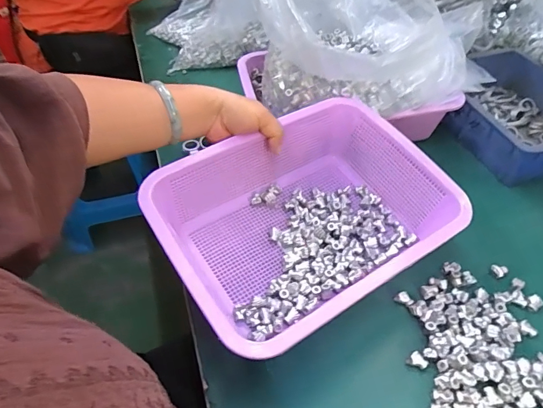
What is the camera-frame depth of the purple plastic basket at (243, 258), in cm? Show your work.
Edge pixels: (184, 286), (406, 137)
Actual size across the view ≈ 29.3 cm
Size in pixels = √((406 - 184)² + (286 - 137)²) = 267 px
Focal length ≈ 420 px
Depth = focal length × actual size / size in pixels = 420 × 29.3 / 267 = 46.1 cm
